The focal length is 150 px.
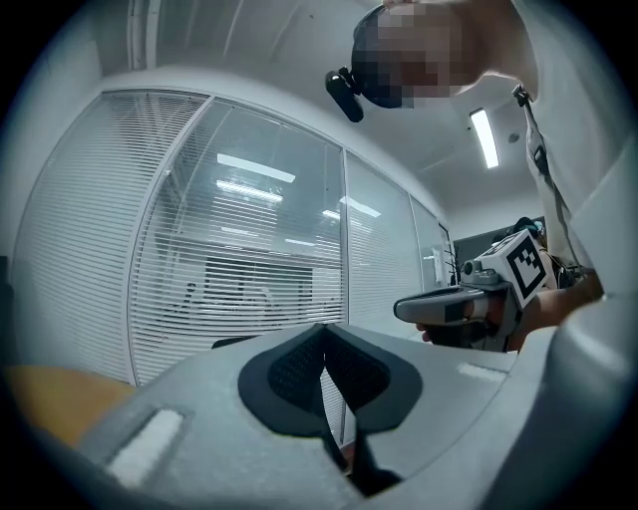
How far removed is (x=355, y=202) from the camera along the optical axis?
1.055 meters

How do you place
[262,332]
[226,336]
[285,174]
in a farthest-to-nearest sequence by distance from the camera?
[285,174] → [262,332] → [226,336]

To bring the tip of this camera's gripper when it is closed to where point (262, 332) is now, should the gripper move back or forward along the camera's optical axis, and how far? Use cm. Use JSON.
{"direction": "forward", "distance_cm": 48.2}

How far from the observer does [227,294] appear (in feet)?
1.814

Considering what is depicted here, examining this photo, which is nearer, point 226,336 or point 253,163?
point 226,336

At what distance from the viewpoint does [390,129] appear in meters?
1.670

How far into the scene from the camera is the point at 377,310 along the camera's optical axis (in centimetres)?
97.5

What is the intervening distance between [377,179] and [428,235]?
1.119 meters

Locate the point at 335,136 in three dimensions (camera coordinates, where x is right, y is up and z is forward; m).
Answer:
(0.135, 0.992, 1.099)

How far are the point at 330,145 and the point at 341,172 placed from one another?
265mm

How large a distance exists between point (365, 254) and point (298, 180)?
0.641m

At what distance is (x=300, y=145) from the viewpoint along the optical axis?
896 millimetres

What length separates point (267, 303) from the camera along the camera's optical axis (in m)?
0.634

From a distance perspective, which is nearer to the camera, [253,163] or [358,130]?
[253,163]

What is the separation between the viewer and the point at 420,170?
2.055 metres

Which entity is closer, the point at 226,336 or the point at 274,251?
the point at 226,336

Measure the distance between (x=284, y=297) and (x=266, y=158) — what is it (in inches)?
29.90

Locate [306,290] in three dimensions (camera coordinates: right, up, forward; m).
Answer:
(-0.066, -0.190, 0.747)

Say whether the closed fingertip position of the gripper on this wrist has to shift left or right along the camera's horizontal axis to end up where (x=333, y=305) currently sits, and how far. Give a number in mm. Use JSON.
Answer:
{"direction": "right", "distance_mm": 69}

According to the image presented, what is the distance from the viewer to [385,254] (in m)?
1.133

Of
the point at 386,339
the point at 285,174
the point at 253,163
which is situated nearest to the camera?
the point at 386,339

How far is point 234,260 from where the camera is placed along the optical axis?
1.947 feet

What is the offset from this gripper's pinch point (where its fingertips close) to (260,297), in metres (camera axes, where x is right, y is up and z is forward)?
(-0.267, -0.142, 0.513)

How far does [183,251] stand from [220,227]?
0.183m

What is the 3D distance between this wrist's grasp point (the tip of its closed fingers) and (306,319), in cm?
66.9

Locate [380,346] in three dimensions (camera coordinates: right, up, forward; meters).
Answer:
(0.033, -0.051, 0.072)

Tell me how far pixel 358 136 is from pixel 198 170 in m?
1.465
